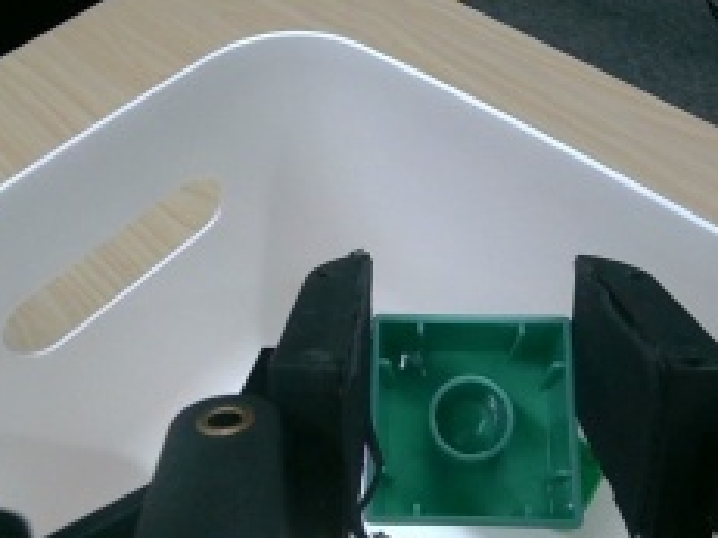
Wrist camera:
Comparing how far the surface at (508, 486) and the surface at (175, 244) are from the camera, the nearer is the surface at (508, 486).
The estimated depth of the surface at (470, 486) from the camera is 97 millimetres.
The bin located at (73, 359) lies at a distance from the surface at (324, 73) of about 127 millimetres.
The surface at (324, 73) and the surface at (644, 318) differ in depth, and the closer of them is the surface at (644, 318).
The distance from the surface at (529, 107) to the surface at (644, 318) is 344 millimetres.
